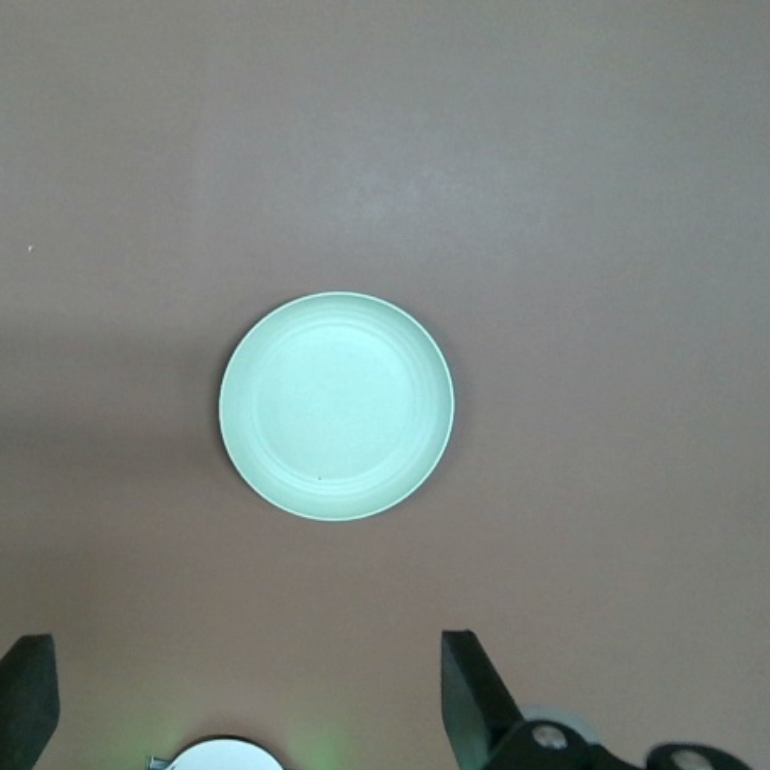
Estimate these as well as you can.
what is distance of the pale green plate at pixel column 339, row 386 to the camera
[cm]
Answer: 64.2 cm
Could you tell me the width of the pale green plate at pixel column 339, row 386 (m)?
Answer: 0.227 m
